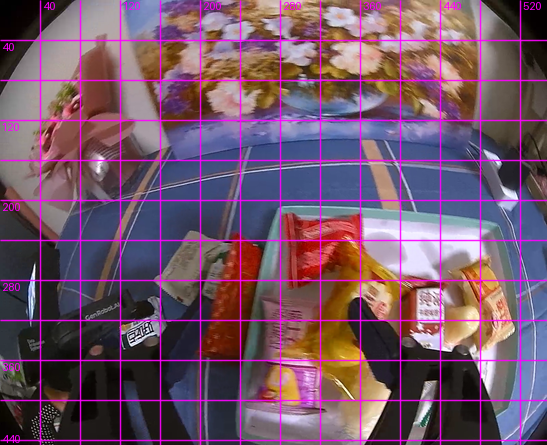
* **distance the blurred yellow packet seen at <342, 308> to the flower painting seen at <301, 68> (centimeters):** 31.3
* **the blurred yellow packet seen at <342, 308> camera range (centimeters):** 12.8
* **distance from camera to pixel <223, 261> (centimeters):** 21.0
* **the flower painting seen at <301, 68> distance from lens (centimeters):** 23.1
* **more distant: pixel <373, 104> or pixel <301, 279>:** pixel <373, 104>
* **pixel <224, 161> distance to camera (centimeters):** 33.9
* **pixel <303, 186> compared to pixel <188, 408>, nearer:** pixel <188, 408>
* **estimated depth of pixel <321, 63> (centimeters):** 21.9
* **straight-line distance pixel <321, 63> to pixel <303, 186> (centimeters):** 19.4
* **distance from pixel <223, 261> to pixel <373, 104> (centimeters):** 31.6
